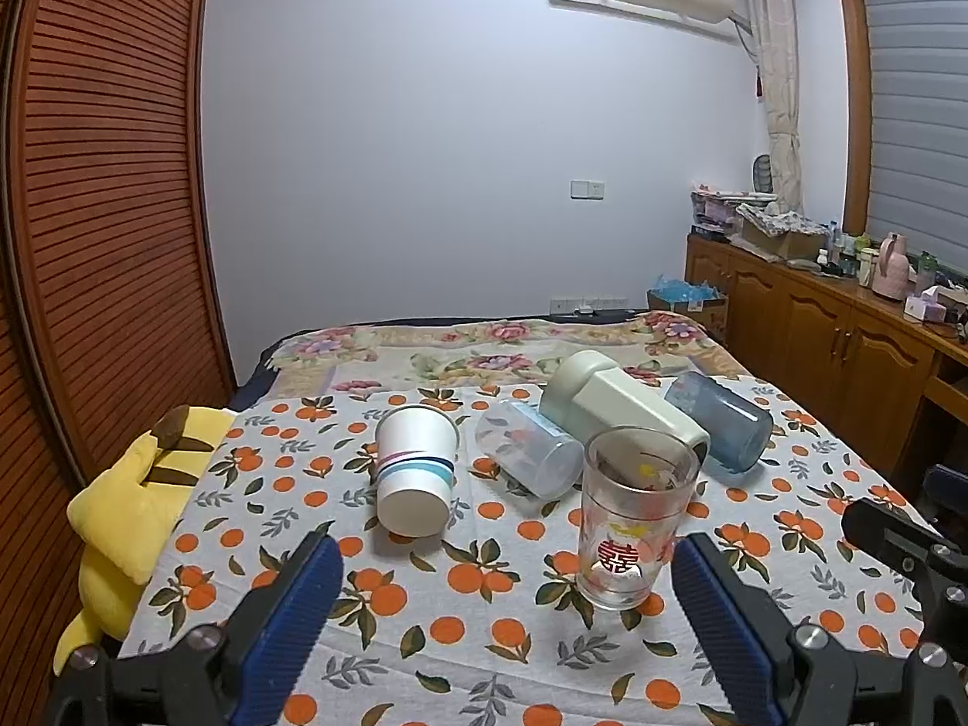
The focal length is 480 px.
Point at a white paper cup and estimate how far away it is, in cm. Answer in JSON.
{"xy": [417, 438], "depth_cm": 34.5}
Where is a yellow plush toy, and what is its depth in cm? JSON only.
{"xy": [128, 509], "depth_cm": 41.5}
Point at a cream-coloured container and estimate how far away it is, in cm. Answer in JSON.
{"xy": [588, 397], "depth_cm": 38.9}
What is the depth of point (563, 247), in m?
2.26
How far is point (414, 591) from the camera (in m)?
0.29
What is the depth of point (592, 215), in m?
2.21
